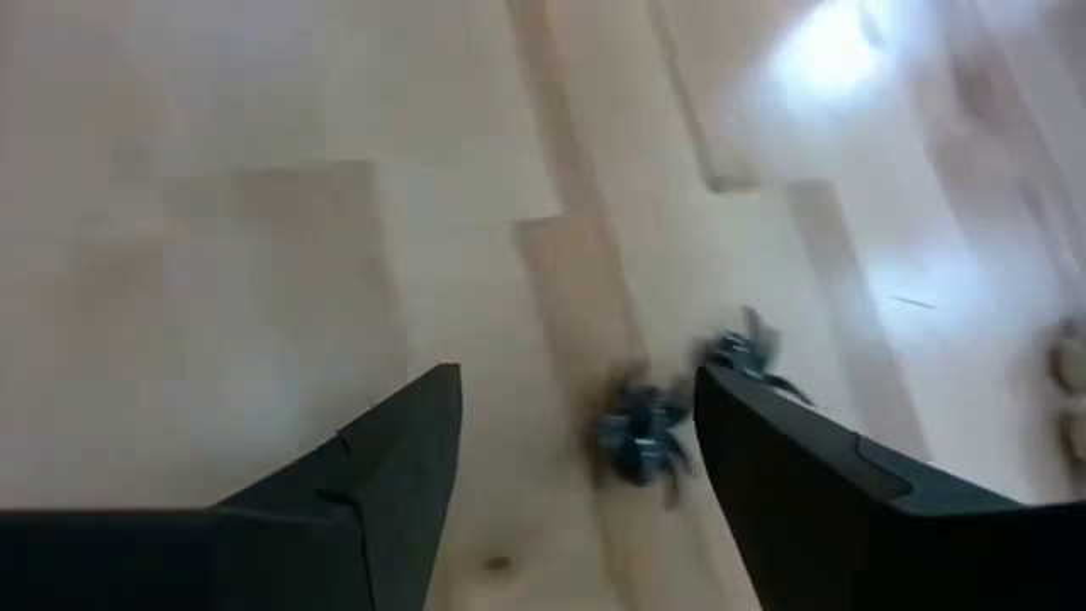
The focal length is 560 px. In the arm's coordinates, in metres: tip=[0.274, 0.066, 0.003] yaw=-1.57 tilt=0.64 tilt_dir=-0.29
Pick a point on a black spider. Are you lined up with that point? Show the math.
Black spider: at (638, 448)
Going straight down, the gripper lands at: (567, 406)
Offset right in the picture ≈ 0.017 m
Offset up in the picture ≈ -0.010 m
Picture right, in the arm's axes = (cos(yaw), sin(yaw)) = (cos(-1.57), sin(-1.57)) = (0.001, -1.000)
Picture up, in the arm's axes = (-sin(yaw), cos(yaw)) = (1.000, 0.001)
Move = offset right × picture right + offset up × picture up = 0.017 × (0.001, -1.000) + (-0.010) × (1.000, 0.001) = (-0.010, -0.017) m
New position = tip + move = (0.274, 0.066) + (-0.010, -0.017) = (0.264, 0.049) m
Length of the move = √((-0.010)² + (-0.017)²) = 0.01972 m
Lined up (within 0.02 m)? 0.01972 < 0.02, so yes
